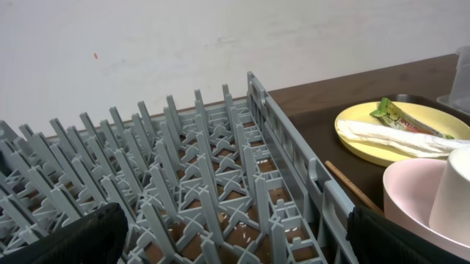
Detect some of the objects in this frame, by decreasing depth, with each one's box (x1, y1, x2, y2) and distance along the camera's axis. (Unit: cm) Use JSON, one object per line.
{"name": "black tray", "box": [290, 95, 470, 208], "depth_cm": 43.9}
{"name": "green snack wrapper", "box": [370, 98, 454, 139], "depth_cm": 42.8}
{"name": "yellow plate", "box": [335, 102, 470, 166], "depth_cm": 34.9}
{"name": "brown wooden chopstick", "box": [325, 161, 384, 216], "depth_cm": 33.3}
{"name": "gray plastic dish rack", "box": [0, 73, 358, 264], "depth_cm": 32.6}
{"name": "white cloth", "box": [337, 120, 470, 158], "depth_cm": 32.2}
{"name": "pink bowl", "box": [383, 158, 470, 260], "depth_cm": 27.0}
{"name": "white cup", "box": [429, 147, 470, 246], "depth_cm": 20.6}

